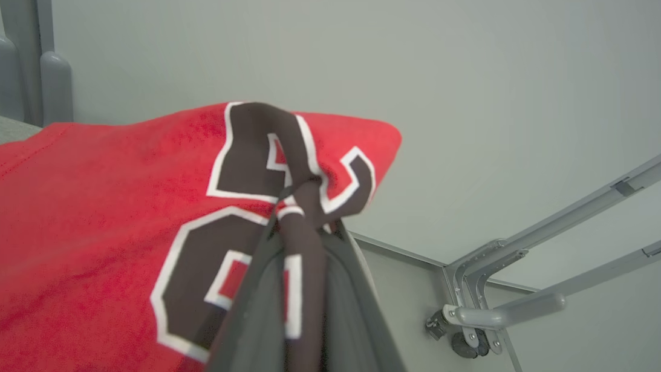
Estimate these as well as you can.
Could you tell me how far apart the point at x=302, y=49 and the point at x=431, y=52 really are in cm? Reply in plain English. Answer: The point at x=302, y=49 and the point at x=431, y=52 sit about 16.4 cm from each other.
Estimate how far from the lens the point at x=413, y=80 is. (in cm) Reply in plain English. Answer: The distance between the lens and the point at x=413, y=80 is 40.4 cm.
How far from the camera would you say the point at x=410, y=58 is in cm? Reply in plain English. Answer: The range from the camera to the point at x=410, y=58 is 38.1 cm.
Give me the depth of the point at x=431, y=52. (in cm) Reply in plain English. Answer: The z-distance from the camera to the point at x=431, y=52 is 37.8 cm.
